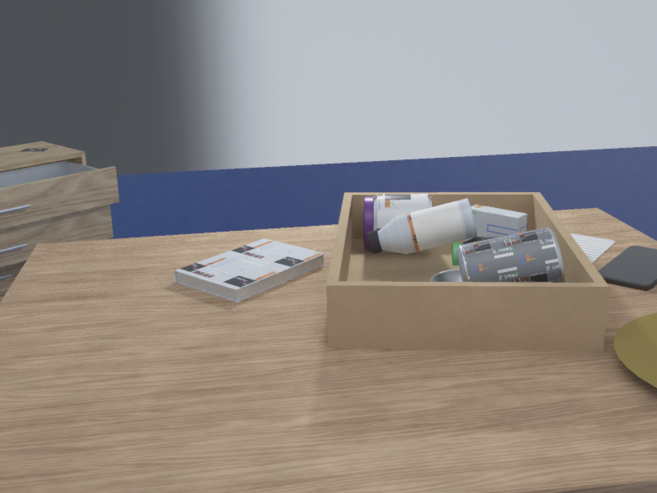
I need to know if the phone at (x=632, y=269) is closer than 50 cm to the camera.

No.

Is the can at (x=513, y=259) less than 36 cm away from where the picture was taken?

No.

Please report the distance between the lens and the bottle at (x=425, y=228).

101 cm.

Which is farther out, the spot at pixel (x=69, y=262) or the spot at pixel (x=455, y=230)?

The spot at pixel (x=69, y=262).

